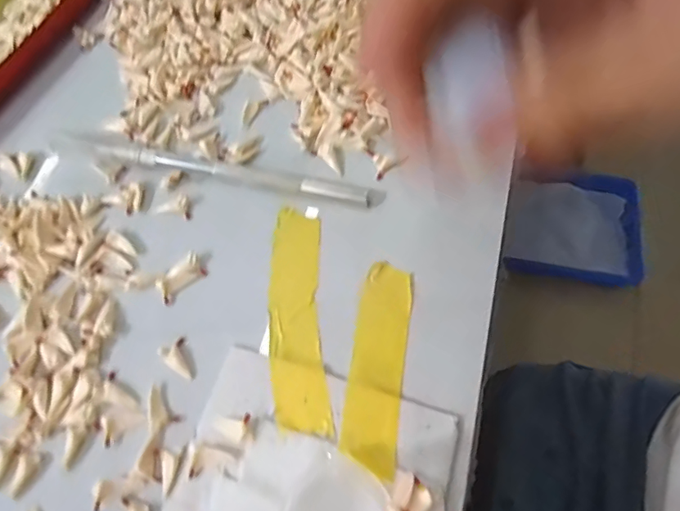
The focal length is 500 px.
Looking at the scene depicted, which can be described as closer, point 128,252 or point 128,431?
point 128,431

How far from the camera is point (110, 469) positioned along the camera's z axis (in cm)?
17.4

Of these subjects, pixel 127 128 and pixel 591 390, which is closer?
pixel 127 128

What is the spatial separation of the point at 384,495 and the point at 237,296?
93 millimetres

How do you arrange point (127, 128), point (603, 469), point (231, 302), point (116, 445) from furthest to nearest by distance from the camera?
point (603, 469) → point (127, 128) → point (231, 302) → point (116, 445)

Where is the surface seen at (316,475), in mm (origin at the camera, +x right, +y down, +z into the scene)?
(-8, 75, 169)

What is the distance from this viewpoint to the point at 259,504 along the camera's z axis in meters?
0.167

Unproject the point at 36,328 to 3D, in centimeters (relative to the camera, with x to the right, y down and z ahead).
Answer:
(-11.8, 2.8, 19.3)

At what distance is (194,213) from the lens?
0.722 feet

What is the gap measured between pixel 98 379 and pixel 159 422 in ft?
0.097

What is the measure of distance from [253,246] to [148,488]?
99 millimetres

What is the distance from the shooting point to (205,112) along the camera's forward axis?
240mm

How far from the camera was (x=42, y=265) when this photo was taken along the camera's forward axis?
0.206 m

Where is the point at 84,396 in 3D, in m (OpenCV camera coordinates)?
(-0.093, 0.051, 0.181)

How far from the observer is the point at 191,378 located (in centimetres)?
18.8

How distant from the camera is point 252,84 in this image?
249 millimetres

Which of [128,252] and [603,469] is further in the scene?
[603,469]

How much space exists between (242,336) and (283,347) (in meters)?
0.017

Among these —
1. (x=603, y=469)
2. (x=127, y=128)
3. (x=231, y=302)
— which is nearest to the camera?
(x=231, y=302)

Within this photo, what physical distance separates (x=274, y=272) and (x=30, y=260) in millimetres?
101

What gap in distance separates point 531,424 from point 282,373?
0.759 feet

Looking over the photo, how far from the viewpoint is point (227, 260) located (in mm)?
212

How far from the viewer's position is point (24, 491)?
17.2cm
